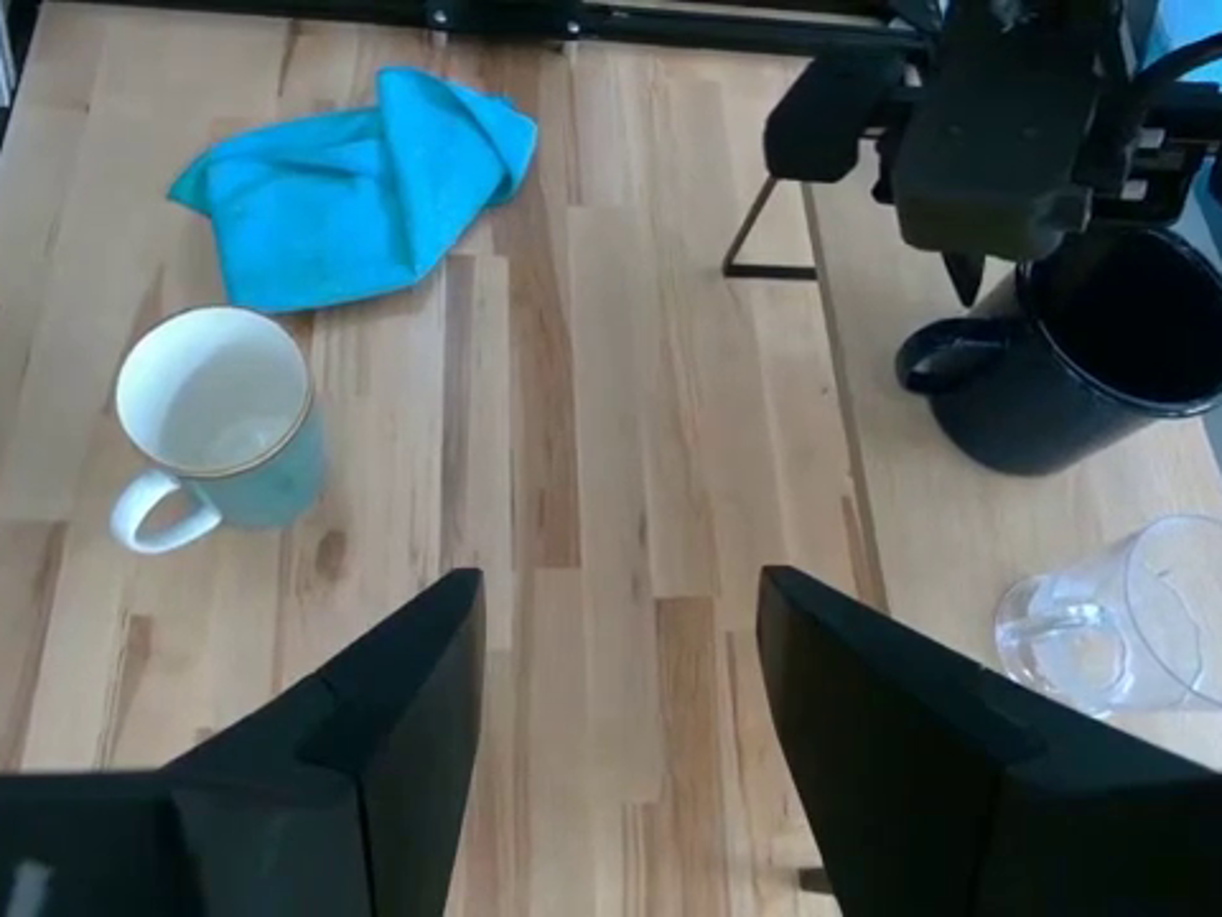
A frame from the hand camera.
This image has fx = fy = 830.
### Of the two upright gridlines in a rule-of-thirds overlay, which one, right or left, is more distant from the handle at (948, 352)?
Left.

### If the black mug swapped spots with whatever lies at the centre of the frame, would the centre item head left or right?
Right.

